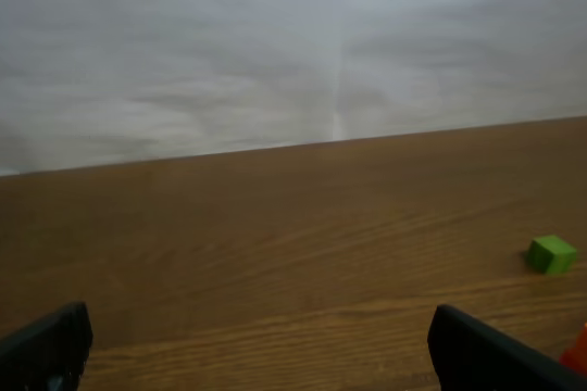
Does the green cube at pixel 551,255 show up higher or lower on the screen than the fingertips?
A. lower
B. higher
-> B
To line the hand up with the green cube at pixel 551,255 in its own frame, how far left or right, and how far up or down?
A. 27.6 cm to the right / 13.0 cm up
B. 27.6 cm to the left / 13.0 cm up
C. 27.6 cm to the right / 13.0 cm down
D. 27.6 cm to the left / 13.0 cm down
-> C
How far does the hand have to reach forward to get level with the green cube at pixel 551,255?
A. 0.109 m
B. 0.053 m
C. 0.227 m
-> C
